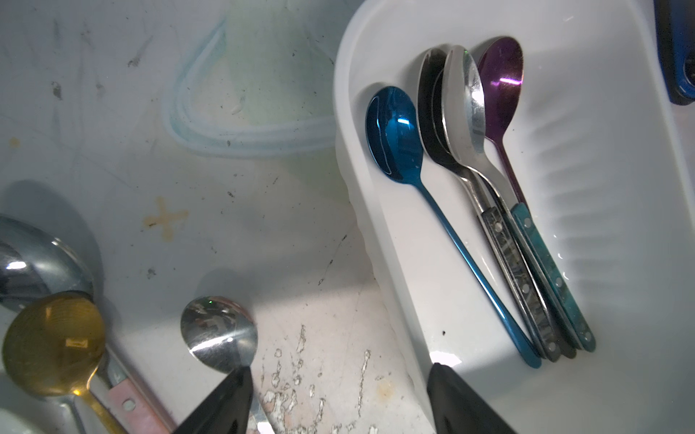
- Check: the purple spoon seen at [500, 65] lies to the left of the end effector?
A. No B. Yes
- A. No
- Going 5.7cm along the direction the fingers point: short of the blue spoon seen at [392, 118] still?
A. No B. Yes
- B. Yes
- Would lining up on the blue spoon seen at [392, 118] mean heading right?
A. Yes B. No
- A. Yes
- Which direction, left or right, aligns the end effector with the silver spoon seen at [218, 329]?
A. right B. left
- B. left
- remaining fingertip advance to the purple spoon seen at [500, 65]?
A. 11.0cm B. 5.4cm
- A. 11.0cm
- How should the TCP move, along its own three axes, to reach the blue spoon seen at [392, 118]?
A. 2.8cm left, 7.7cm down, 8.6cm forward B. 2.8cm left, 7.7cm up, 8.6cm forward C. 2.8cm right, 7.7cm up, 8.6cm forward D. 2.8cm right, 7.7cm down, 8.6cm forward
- C. 2.8cm right, 7.7cm up, 8.6cm forward
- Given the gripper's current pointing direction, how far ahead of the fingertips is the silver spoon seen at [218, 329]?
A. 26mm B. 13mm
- A. 26mm
